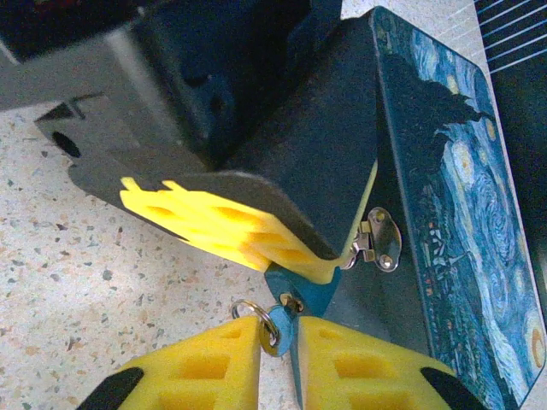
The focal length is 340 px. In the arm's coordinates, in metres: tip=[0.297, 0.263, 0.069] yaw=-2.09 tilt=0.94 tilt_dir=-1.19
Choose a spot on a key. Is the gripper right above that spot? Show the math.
Key: pixel (278, 326)
Where the gripper would land: (278, 332)
Gap right in the picture ≈ 0.000 m
Gap up in the picture ≈ 0.001 m
Picture right, in the arm's axes = (cos(yaw), sin(yaw)) = (cos(-2.09), sin(-2.09)) = (-0.496, -0.868)
Picture up, in the arm's axes = (-sin(yaw), cos(yaw)) = (0.868, -0.496)
Move = gap right · picture right + gap up · picture up = 0.000 · (-0.496, -0.868) + 0.001 · (0.868, -0.496) = (0.001, 0.000) m
Goal = tip + move = (0.297, 0.263) + (0.001, 0.000) = (0.298, 0.263) m
Length of the move = √(0.001² + 0.000²) = 0.001 m
Lined up (within 0.02 m)? 0.001 < 0.02, so yes
